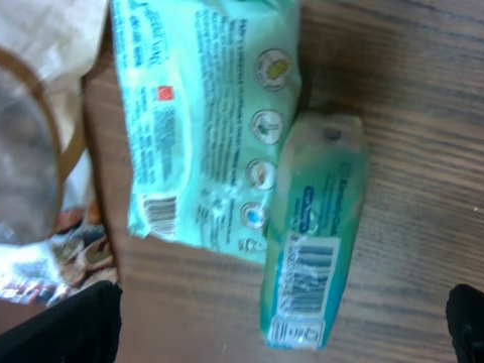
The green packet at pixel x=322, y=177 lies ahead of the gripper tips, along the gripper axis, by 0.4 inches.
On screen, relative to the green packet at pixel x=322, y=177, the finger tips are lower.
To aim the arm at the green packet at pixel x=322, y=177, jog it 0.3 inches right and 1.4 inches up.
